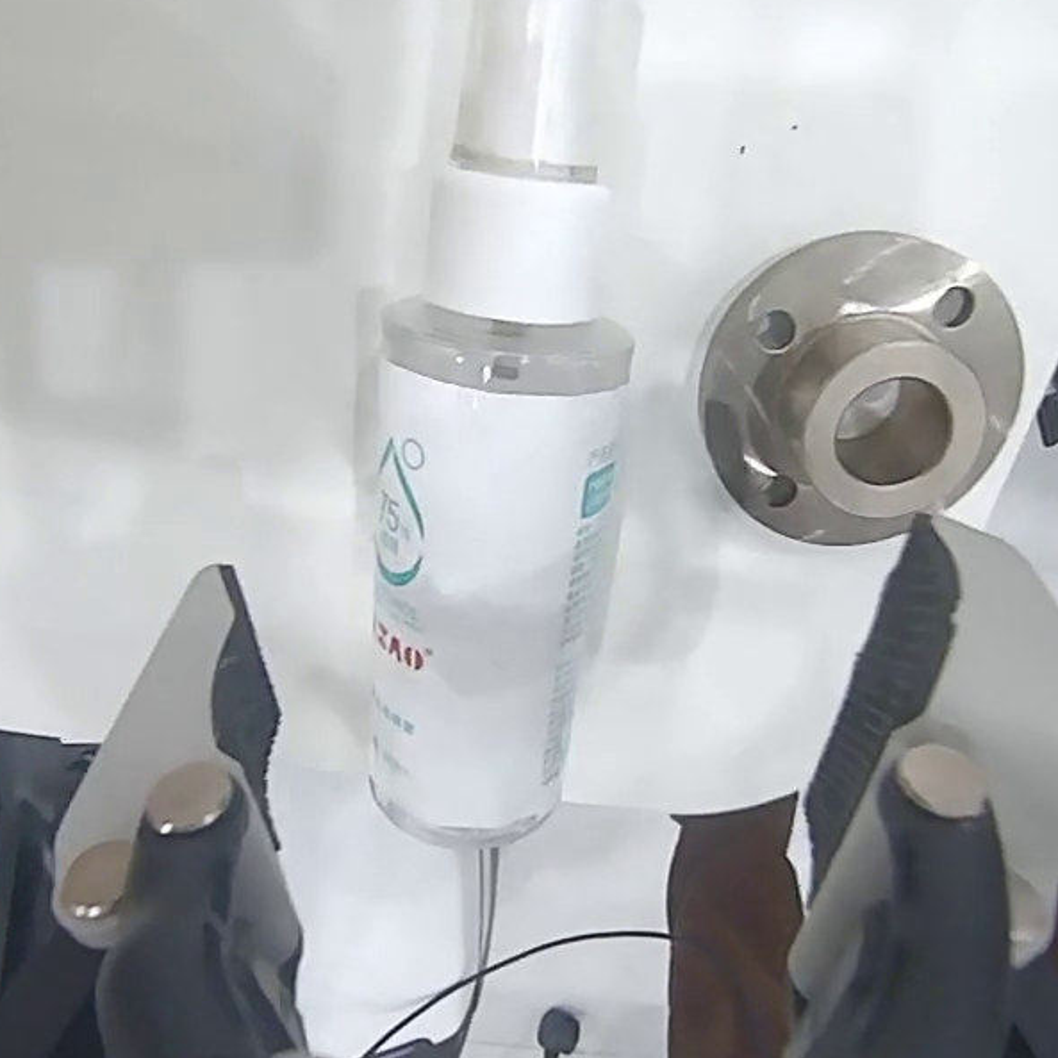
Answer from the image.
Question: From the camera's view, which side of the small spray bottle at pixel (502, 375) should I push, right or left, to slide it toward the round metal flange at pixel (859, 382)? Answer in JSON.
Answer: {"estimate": "left"}

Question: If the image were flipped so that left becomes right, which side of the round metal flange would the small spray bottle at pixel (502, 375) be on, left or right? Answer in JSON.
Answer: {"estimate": "right"}

